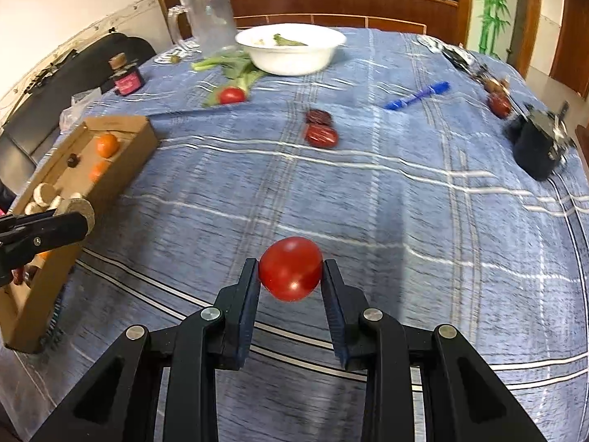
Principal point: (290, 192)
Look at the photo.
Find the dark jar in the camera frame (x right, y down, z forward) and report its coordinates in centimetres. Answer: (-31.6, -24.1, 38.4)
